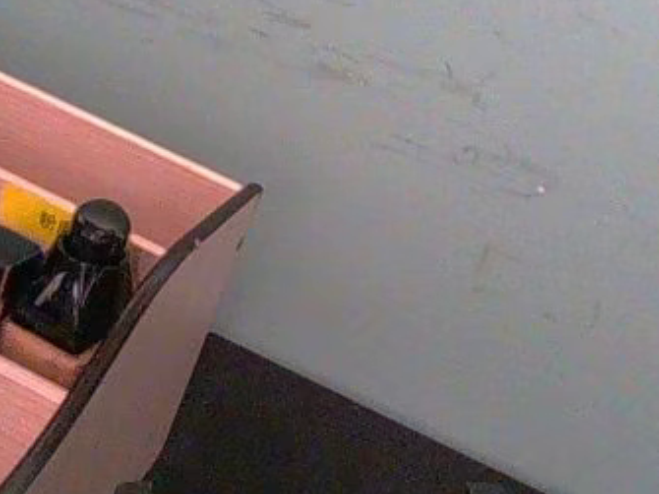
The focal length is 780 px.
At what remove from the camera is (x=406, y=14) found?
1.243 feet

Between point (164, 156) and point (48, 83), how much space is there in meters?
0.181

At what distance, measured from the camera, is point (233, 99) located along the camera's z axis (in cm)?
41.1

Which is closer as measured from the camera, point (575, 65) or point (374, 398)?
point (575, 65)

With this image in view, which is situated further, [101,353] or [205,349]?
[205,349]

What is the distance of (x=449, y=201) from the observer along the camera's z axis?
405mm

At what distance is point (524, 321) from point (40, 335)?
0.903 ft

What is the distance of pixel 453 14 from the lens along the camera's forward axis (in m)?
0.374

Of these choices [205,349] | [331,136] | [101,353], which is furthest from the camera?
[205,349]

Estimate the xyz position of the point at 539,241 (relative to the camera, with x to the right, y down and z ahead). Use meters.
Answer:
(0.106, -0.003, 0.402)

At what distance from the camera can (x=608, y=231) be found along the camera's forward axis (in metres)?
0.393

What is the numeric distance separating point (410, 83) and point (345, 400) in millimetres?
180

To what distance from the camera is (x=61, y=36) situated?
0.420 meters

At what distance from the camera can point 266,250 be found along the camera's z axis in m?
0.436

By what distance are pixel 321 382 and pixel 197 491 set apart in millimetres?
134

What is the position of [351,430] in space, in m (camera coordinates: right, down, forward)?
(0.011, 0.099, 0.420)

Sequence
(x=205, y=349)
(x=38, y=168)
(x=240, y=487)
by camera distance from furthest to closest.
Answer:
1. (x=205, y=349)
2. (x=240, y=487)
3. (x=38, y=168)

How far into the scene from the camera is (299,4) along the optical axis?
1.271ft

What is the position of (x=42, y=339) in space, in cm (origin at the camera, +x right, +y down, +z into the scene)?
(-8.1, 2.6, 21.4)

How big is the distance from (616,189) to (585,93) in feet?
0.163

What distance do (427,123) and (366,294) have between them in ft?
0.329

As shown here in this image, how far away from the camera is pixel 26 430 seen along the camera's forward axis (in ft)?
0.661
